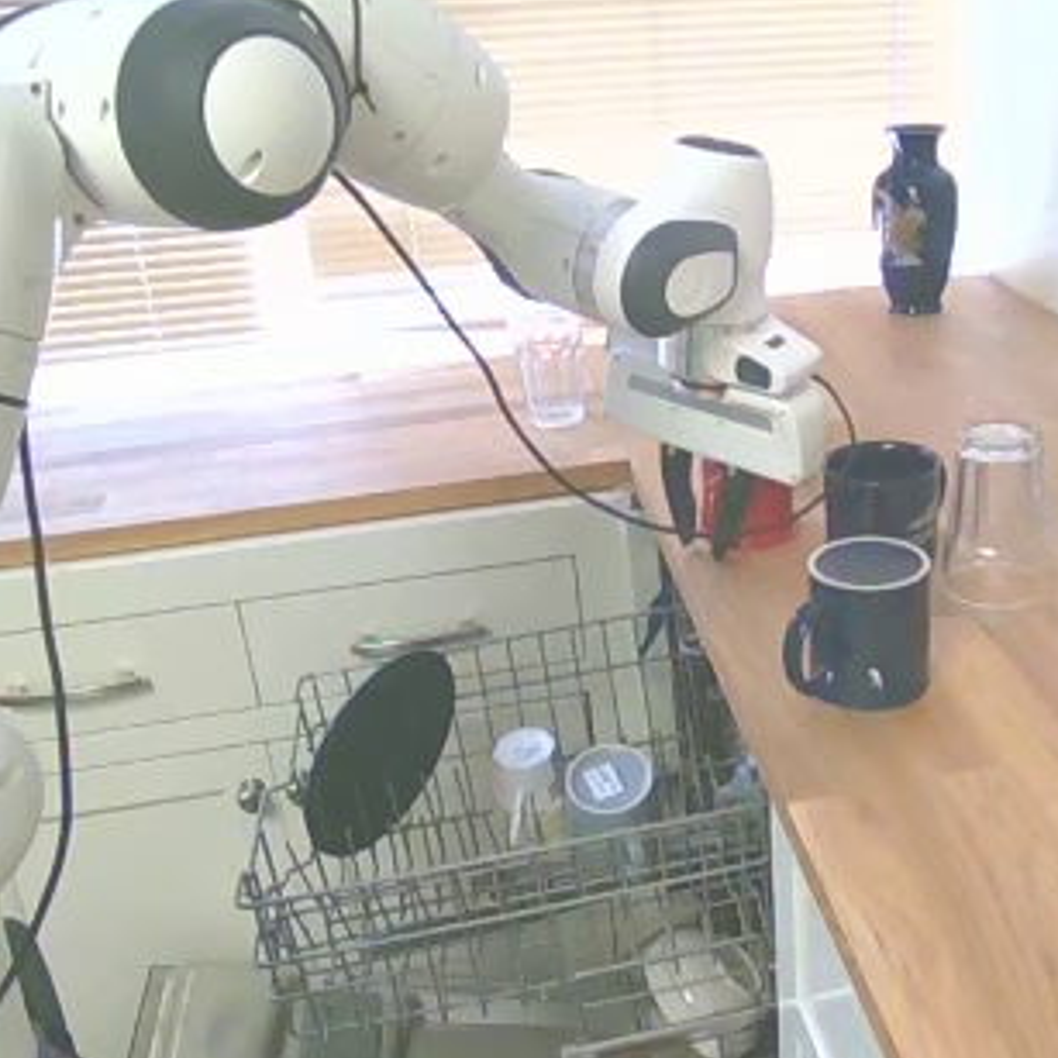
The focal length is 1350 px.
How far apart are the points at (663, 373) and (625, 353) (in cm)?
4.0
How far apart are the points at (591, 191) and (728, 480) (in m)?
0.265
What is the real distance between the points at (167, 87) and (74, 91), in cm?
6.0
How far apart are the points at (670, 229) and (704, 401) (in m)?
0.189
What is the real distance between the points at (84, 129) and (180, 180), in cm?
5.6
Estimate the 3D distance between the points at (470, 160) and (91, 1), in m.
0.212
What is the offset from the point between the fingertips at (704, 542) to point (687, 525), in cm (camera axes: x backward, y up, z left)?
0.8, 1.5, 1.5
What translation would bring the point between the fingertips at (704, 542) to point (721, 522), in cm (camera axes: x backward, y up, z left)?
3.5, 1.8, -1.5
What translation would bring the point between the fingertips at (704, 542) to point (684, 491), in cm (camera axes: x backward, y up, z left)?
2.4, 4.4, 1.7
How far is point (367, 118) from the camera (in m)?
0.710
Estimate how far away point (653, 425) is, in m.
1.125
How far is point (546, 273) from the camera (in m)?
0.975
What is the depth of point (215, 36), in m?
0.570
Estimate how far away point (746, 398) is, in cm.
104.4
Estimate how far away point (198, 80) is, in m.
0.566
